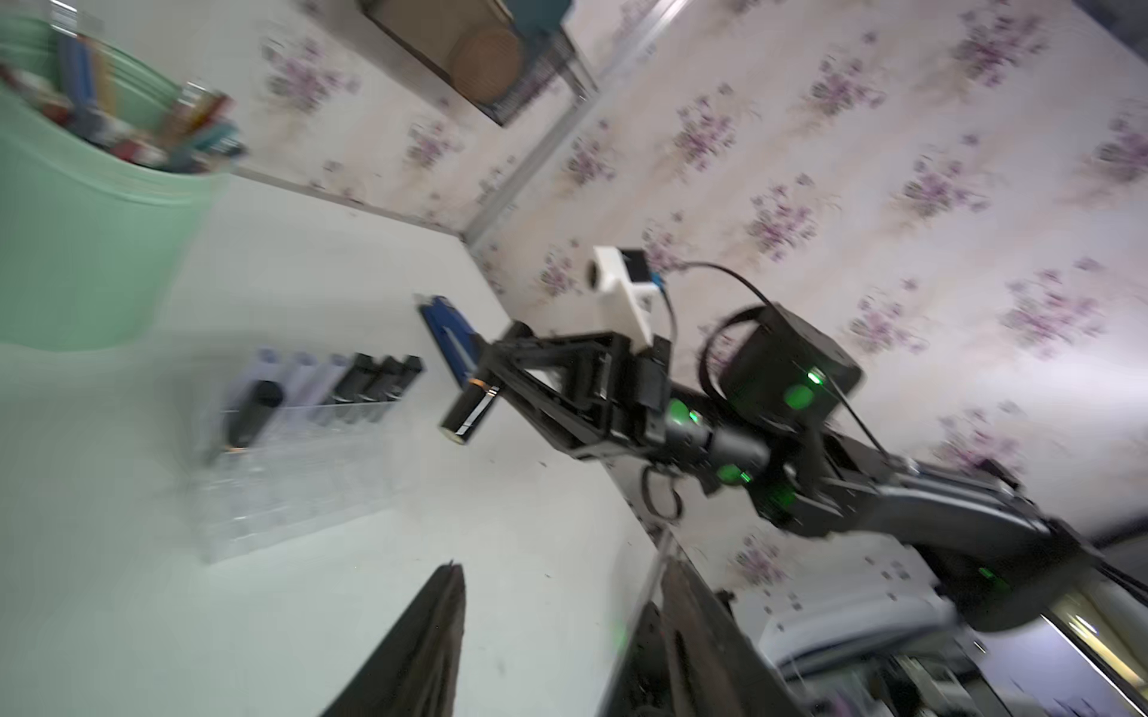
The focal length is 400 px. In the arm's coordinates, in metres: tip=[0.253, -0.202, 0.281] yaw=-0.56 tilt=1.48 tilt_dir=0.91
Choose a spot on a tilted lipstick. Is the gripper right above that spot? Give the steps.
Tilted lipstick: at (468, 410)
Spot straight below the gripper: below the image
Offset right in the image ≈ 0.008 m
Offset up in the image ≈ 0.130 m
Image right, in the arm's axes = (cos(yaw), sin(yaw)) = (cos(-0.56), sin(-0.56)) = (0.847, -0.531)
Image up, in the arm's axes = (-sin(yaw), cos(yaw)) = (0.531, 0.847)
Move = offset right × image right + offset up × image up = 0.008 × (0.847, -0.531) + 0.130 × (0.531, 0.847) = (0.076, 0.106) m
Target = tip + move = (0.253, -0.202) + (0.076, 0.106) = (0.329, -0.096) m
Distance to move = √(0.076² + 0.106²) = 0.130 m
Lined up (within 0.02 m)? 0.130 ≥ 0.02, so no
